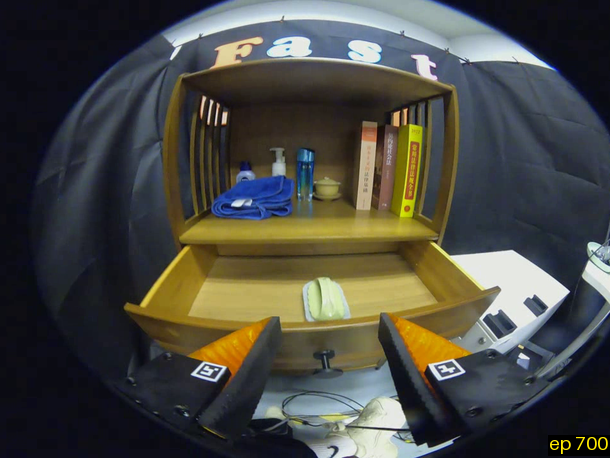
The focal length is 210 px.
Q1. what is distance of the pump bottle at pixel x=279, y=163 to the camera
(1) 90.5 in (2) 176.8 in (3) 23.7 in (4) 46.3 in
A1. 3

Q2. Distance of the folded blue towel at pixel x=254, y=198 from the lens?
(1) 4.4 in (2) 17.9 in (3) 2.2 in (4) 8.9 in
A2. 2

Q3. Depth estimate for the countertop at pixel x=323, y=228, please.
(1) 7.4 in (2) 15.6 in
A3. 2

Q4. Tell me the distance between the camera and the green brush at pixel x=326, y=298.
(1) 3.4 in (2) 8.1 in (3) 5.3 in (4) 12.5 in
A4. 4

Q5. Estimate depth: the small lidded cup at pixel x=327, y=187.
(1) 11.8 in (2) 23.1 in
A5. 2

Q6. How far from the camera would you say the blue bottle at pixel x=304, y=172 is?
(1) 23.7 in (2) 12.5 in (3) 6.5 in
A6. 1

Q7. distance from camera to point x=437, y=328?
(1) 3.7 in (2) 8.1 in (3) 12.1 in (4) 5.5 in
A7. 2

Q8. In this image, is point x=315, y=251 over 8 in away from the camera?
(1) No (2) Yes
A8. 2

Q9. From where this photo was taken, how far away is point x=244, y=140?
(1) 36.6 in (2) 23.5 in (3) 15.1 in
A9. 2

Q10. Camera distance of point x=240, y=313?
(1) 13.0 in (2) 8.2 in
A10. 1

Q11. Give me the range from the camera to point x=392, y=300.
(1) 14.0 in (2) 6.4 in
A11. 1

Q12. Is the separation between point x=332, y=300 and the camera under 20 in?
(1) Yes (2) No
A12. 1

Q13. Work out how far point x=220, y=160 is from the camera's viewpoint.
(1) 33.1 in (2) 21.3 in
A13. 2

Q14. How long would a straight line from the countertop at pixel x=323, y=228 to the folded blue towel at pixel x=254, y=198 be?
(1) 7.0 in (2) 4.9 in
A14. 1

